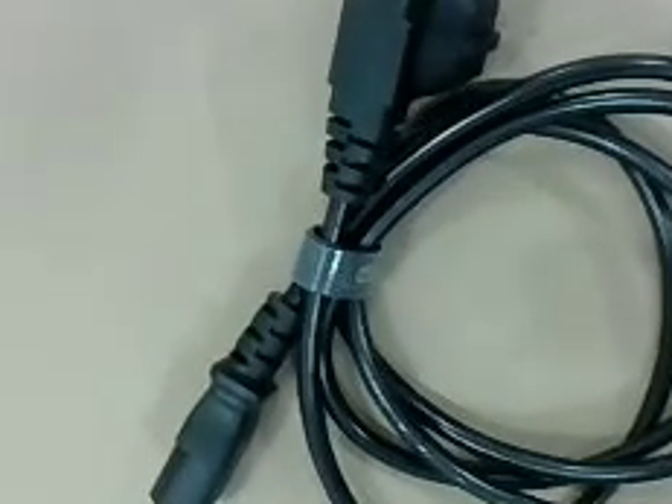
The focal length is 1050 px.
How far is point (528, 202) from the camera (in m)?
0.267
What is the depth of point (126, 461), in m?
0.288
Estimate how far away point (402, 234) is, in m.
0.272
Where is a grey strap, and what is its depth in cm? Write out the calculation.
Pixel: (333, 272)
Endpoints: (297, 257), (371, 281)
Apparent span = sqrt((371 - 297)**2 + (281 - 257)**2) = 78 px
Actual span ~ 1.9 cm
Depth = focal length * actual span / apparent span = 1050 * 1.9 / 78 = 25.6 cm
